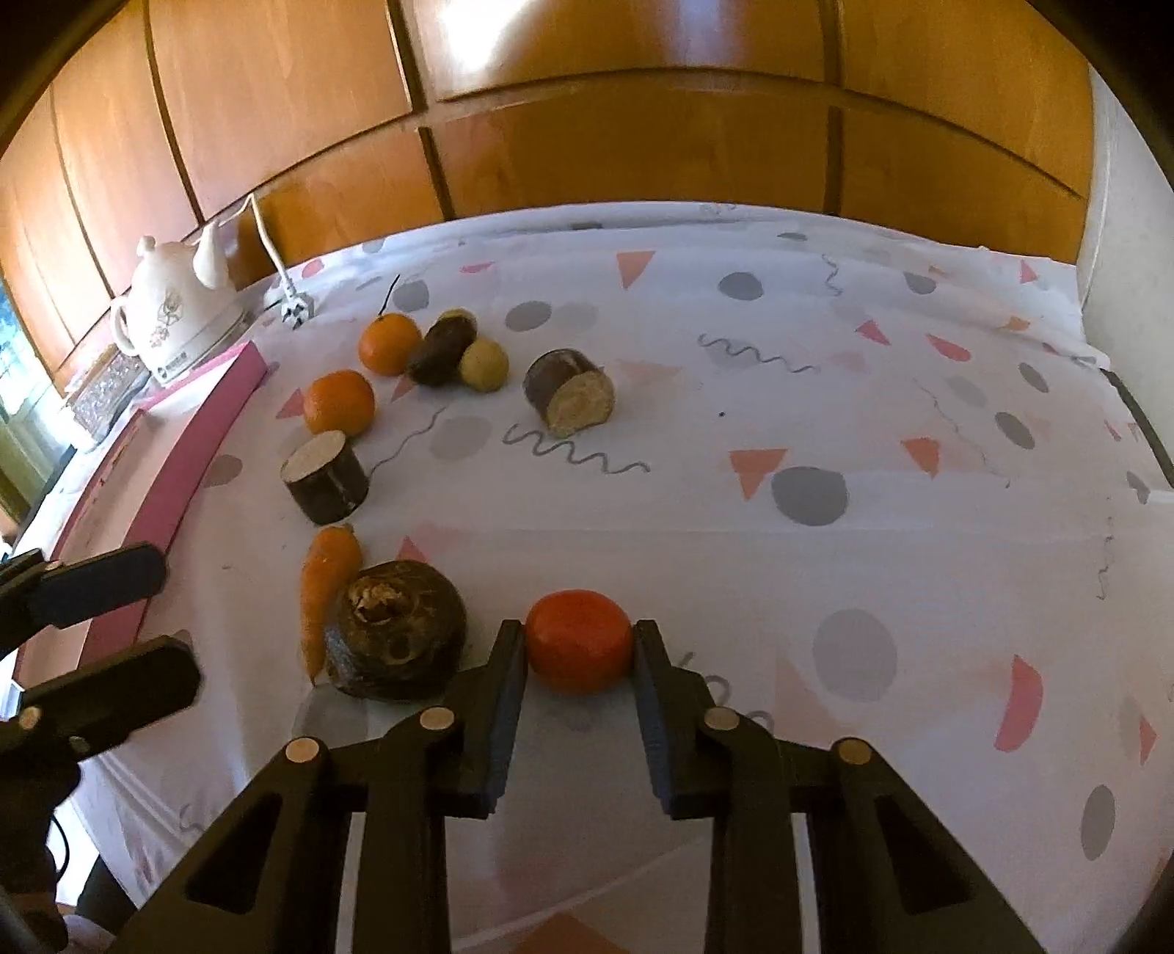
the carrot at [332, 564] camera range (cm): 14
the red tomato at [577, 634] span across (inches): 1
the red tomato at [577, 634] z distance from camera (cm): 11
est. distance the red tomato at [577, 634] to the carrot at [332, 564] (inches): 4
